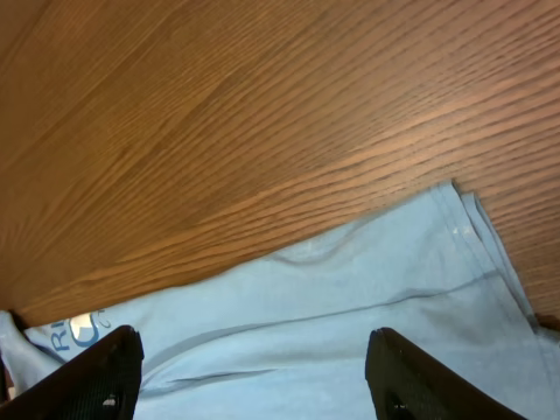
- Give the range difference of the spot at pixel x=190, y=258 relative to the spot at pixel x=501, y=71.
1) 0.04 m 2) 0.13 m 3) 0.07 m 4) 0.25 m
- 2
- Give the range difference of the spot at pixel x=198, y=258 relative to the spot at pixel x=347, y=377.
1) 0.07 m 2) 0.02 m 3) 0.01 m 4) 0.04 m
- 1
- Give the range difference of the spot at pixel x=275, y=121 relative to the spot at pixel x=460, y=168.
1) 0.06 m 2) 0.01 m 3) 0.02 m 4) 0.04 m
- 1
